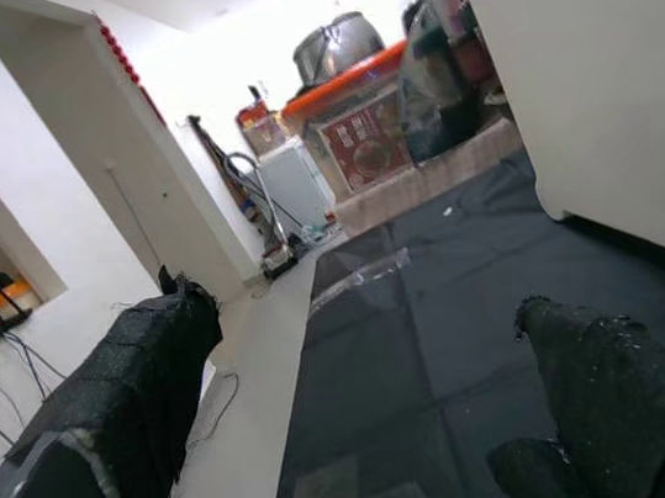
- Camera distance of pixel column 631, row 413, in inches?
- 2.7 in.
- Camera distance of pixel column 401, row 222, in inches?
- 32.5 in.
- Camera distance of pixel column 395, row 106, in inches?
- 45.8 in.
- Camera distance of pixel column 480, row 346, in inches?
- 16.4 in.
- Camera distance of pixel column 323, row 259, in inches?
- 34.4 in.
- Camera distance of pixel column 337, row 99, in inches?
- 46.3 in.
